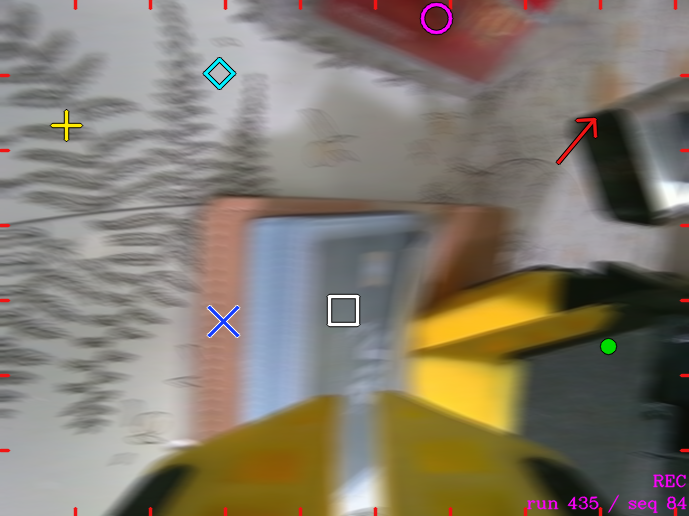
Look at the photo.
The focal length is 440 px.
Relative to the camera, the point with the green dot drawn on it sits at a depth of 112 millimetres.
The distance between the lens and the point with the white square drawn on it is 131 millimetres.
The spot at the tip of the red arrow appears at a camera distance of 150 millimetres.
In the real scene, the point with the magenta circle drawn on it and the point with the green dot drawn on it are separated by 105 millimetres, point to point.
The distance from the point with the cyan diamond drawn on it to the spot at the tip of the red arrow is 126 millimetres.
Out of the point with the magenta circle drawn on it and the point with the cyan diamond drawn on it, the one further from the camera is the point with the magenta circle drawn on it.
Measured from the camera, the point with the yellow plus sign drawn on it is 86 millimetres away.
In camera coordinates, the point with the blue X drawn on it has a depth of 114 millimetres.
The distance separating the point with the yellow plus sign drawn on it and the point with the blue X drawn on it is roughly 56 millimetres.
